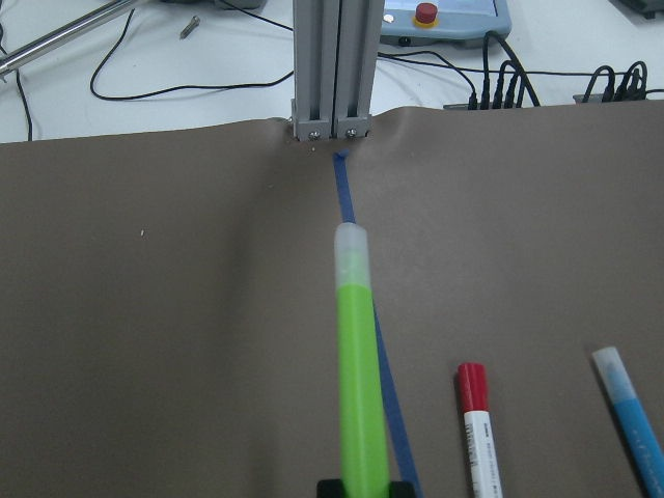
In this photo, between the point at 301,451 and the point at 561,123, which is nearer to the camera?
the point at 301,451

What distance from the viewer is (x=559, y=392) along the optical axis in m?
0.319

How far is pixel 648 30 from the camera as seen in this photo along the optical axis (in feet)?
2.410

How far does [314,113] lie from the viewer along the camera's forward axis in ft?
1.330

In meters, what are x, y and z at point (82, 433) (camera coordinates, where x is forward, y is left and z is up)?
(0.292, 0.152, -0.111)

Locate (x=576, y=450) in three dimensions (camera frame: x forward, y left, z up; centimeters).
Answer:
(29.9, -15.2, -12.5)

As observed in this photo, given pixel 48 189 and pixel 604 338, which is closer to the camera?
pixel 604 338

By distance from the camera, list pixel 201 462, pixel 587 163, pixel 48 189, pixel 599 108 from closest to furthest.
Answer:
pixel 201 462 → pixel 48 189 → pixel 587 163 → pixel 599 108

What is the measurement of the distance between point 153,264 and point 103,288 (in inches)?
1.49

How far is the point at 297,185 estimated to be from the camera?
1.325 ft

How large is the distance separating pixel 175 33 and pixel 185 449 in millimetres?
593

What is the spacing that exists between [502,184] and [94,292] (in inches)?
13.21

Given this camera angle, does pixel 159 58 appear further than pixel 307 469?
Yes

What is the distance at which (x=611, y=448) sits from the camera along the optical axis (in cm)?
30.0

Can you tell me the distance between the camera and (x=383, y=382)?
317 mm

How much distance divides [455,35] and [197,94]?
1.166 ft

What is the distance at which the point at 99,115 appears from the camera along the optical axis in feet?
1.923

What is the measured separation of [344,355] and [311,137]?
27.8cm

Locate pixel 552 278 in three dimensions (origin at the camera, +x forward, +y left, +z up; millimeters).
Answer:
(366, -167, -21)

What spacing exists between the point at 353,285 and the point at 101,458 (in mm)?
203

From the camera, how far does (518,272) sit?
1.207 ft

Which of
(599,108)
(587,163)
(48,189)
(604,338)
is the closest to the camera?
(604,338)

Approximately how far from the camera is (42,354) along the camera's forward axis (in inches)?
12.49
